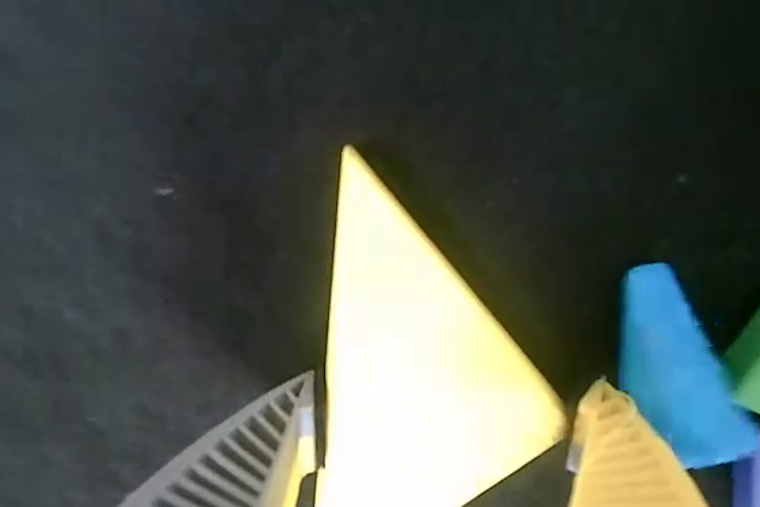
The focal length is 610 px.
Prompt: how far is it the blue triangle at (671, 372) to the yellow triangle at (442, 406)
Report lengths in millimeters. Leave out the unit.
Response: 40

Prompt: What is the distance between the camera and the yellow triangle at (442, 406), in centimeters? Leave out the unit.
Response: 11.2

